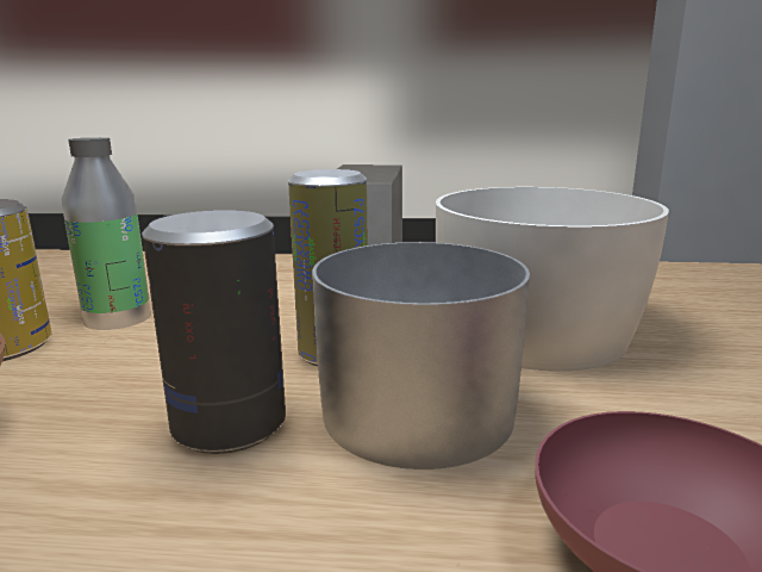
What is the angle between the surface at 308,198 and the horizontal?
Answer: 90 degrees.
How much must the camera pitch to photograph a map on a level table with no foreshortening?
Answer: 72 degrees.
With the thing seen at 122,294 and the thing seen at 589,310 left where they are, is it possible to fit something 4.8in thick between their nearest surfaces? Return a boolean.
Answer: True
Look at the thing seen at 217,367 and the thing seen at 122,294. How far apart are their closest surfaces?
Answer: 6.5in.
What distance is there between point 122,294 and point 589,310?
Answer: 14.4in.
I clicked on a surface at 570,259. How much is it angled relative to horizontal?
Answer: 87 degrees.
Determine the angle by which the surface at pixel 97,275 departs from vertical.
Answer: 0 degrees.
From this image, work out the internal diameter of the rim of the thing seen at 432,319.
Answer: 4.6in.
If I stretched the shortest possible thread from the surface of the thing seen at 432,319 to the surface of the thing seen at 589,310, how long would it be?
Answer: 0.7in.
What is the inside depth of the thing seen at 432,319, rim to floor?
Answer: 3.3in.
